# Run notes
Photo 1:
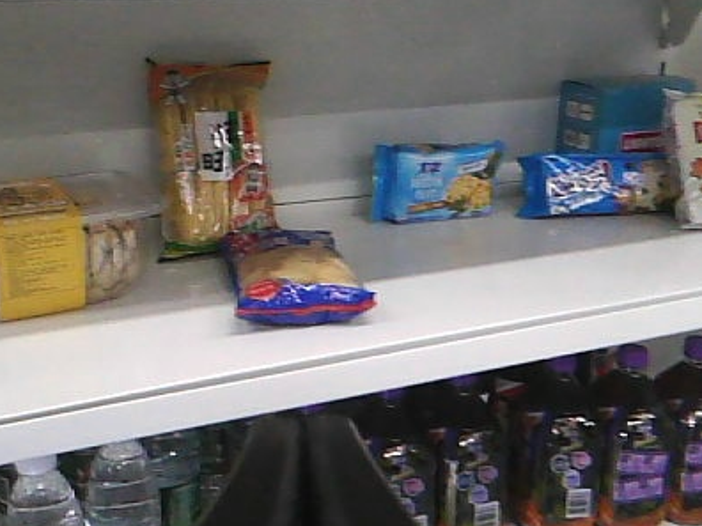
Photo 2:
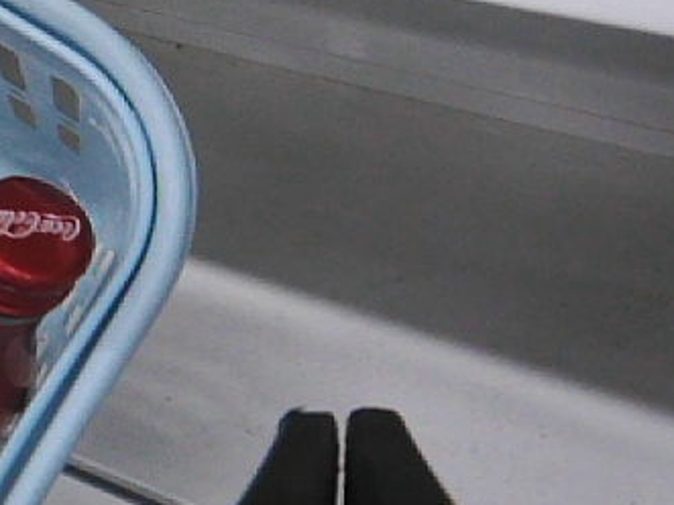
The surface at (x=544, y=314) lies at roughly 51.4 cm from the camera.
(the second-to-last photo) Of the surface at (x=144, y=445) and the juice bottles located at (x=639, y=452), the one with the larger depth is the juice bottles located at (x=639, y=452).
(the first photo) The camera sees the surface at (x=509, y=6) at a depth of 107.8 cm.
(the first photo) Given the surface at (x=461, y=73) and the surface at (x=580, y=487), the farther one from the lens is the surface at (x=461, y=73).
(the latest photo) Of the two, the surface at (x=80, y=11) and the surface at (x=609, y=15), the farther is the surface at (x=80, y=11).
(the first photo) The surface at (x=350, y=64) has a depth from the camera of 101.0 cm.
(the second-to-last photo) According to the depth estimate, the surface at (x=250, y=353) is 67.6 cm from the camera.
